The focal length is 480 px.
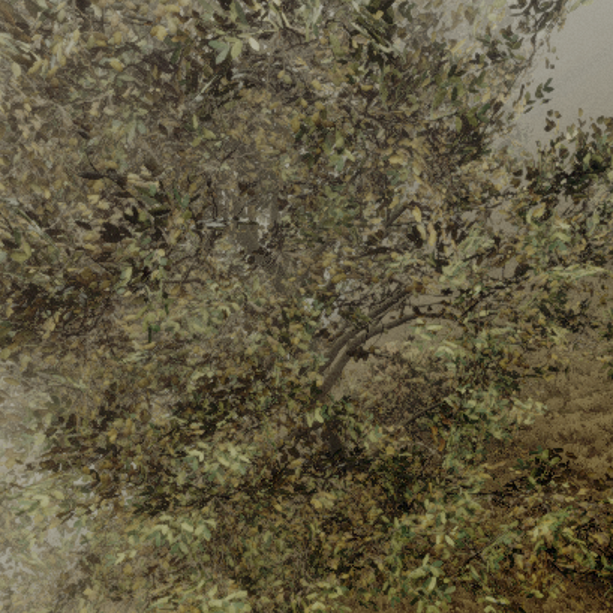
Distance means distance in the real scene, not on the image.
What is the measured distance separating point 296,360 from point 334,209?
3722 mm

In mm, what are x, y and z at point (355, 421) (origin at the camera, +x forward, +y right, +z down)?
(7919, 794, 1903)

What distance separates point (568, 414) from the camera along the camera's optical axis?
1345 cm

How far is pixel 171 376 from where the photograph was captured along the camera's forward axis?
6.24 m

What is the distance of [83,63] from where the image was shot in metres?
4.69

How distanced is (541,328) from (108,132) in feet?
28.4

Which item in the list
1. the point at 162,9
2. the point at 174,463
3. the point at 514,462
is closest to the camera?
the point at 162,9

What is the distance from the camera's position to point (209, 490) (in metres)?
5.64

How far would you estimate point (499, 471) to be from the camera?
12968 mm

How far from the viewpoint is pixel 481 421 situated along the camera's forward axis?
8.72 metres

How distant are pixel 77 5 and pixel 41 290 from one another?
2379mm

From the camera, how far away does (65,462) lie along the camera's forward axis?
5.41 metres

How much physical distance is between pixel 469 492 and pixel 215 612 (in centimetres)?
582

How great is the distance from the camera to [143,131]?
17.0ft

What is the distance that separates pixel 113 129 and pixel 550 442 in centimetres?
1275

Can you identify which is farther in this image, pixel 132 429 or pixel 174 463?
pixel 174 463

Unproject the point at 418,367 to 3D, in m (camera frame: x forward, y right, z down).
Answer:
(13.76, 3.16, 1.76)

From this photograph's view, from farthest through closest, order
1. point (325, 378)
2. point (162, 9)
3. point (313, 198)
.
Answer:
point (325, 378)
point (313, 198)
point (162, 9)

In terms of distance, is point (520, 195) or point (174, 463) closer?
point (174, 463)

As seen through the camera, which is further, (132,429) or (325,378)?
(325,378)
